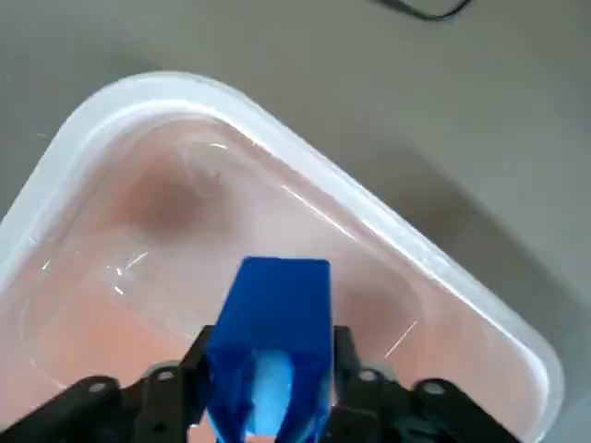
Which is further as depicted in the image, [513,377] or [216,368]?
[513,377]

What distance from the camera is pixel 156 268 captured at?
12.14 inches

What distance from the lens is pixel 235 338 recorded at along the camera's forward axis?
0.416 feet

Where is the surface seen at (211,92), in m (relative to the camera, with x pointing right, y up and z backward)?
(-0.037, 0.058, -0.153)

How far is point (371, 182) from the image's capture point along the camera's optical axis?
32.2cm

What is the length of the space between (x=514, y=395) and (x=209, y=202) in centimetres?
27.2

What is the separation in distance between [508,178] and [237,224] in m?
0.254

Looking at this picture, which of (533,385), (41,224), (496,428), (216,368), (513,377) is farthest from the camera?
(513,377)

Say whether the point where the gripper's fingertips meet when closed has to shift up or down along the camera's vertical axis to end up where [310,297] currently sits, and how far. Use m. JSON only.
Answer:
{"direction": "up", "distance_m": 0.021}

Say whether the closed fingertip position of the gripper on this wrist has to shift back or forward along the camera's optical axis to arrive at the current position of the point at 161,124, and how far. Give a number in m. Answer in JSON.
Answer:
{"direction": "forward", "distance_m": 0.027}

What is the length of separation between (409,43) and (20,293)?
325 mm

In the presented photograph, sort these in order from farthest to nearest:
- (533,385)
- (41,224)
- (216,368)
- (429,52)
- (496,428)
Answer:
(429,52)
(533,385)
(41,224)
(216,368)
(496,428)

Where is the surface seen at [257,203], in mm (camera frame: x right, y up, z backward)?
(-34, 20, -308)

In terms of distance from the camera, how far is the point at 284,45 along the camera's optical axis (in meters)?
0.285

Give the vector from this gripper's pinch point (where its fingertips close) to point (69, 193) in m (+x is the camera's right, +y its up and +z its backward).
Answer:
(-0.100, 0.066, -0.013)

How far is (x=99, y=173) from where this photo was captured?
0.184 m

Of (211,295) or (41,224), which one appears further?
(211,295)

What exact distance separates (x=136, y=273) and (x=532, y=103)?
37.9 centimetres

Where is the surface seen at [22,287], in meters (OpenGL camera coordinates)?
(-0.150, -0.033, -0.194)

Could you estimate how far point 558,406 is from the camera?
0.235 metres

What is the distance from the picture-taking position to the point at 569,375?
40.3cm

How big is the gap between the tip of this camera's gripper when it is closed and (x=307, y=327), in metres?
0.028

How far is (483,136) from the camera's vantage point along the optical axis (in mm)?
320

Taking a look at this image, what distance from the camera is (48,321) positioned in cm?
26.2

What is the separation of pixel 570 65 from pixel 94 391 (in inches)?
16.08

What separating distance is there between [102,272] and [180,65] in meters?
0.180

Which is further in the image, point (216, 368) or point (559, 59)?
point (559, 59)
